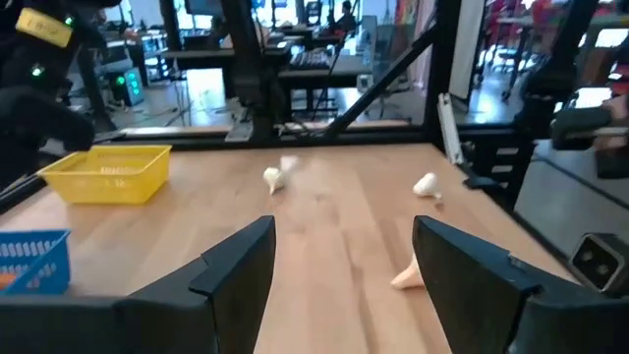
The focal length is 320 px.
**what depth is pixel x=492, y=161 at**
approx. 71.0 cm

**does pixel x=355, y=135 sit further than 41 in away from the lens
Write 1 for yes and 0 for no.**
0

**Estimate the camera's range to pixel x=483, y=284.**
approx. 7.0 cm

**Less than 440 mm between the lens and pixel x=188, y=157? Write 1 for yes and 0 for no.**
0

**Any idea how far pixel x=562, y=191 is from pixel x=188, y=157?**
approx. 244.7 cm

